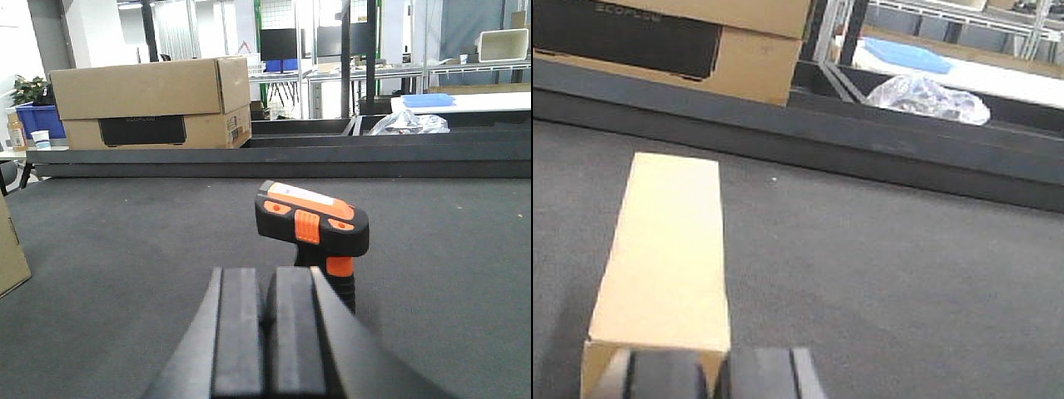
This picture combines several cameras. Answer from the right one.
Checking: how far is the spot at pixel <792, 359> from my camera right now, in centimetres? Approx. 11.5 cm.
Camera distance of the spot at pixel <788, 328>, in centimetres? Approx. 63.7 cm.
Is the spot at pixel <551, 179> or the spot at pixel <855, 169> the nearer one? The spot at pixel <551, 179>.
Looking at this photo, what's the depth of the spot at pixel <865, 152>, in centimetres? Approx. 104.8 cm.
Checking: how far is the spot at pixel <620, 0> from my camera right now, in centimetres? Approx. 94.5 cm.
